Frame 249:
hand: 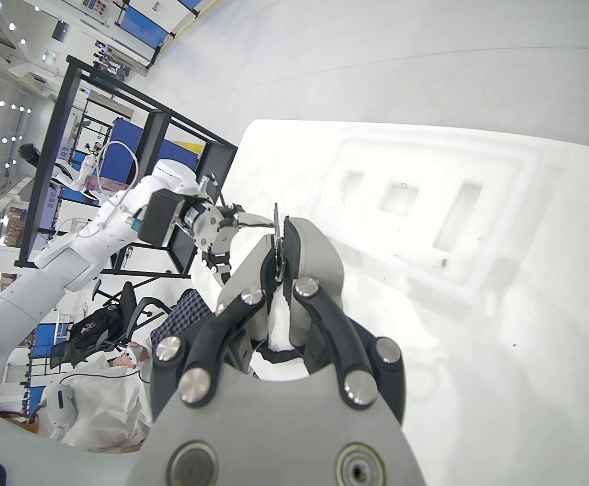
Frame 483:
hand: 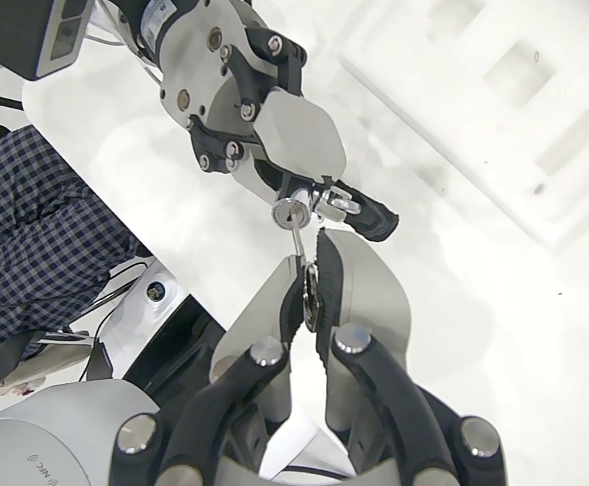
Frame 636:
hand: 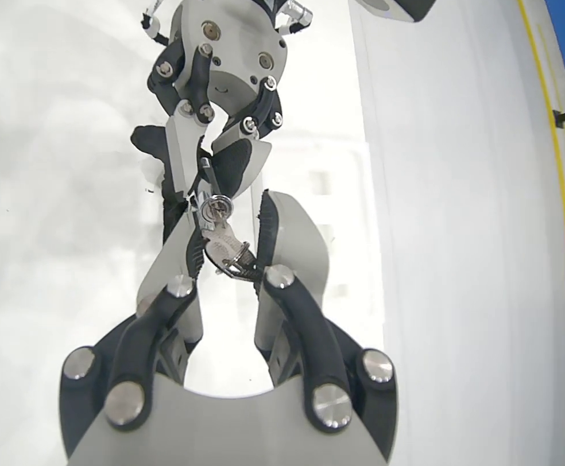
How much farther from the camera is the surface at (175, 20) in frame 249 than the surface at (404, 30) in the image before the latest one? 339.7 centimetres.
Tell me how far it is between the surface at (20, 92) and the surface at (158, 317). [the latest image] About 42.1 centimetres.
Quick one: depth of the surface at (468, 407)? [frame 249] About 26.1 centimetres.
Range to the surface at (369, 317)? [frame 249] About 37.0 centimetres.
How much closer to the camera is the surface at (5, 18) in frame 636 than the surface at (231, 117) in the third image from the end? 179.9 centimetres.
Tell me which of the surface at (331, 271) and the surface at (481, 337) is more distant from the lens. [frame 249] The surface at (481, 337).
